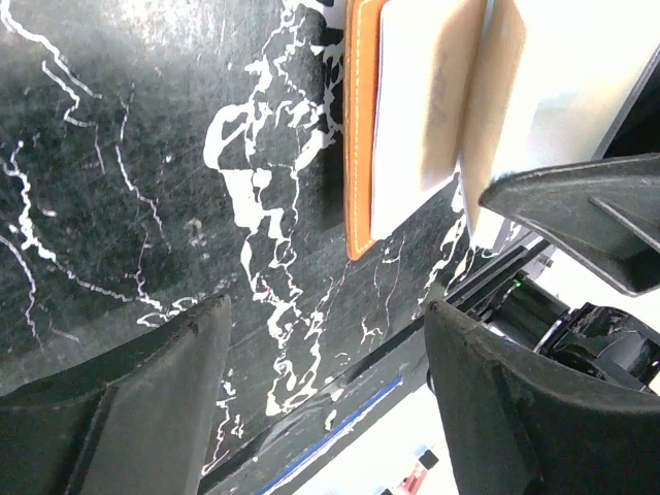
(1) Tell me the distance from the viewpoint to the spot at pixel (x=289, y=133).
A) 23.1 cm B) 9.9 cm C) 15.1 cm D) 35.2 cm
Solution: C
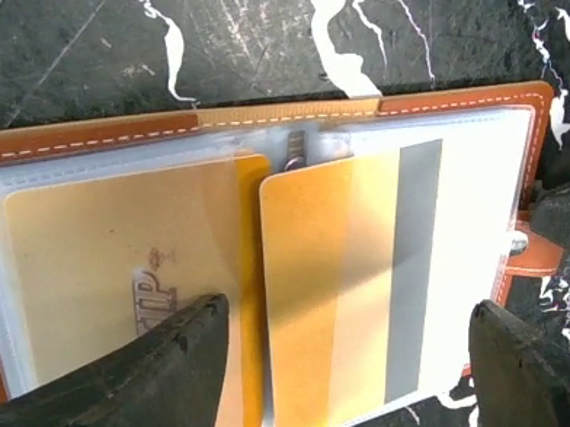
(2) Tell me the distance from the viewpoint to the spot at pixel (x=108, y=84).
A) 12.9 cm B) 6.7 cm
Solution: A
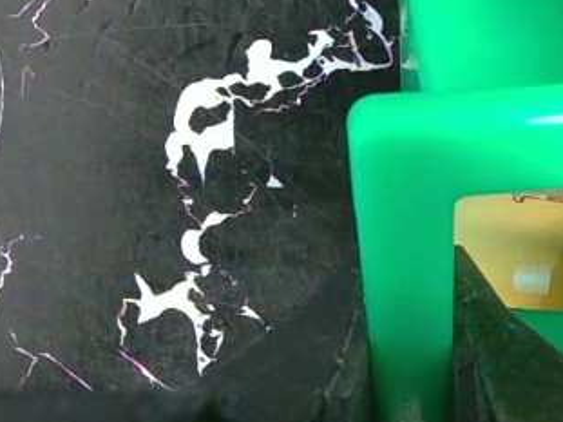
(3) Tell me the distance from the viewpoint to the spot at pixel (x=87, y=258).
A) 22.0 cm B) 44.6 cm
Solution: A
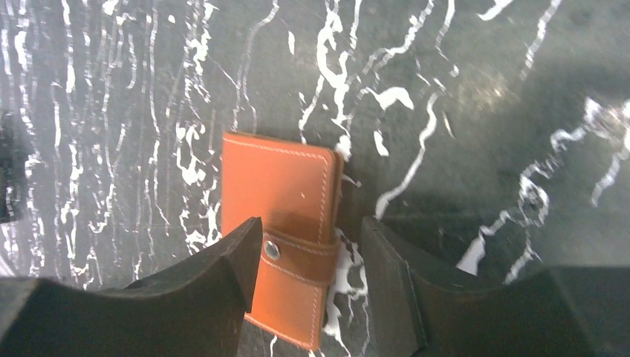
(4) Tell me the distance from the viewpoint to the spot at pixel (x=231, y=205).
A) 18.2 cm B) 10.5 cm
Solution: A
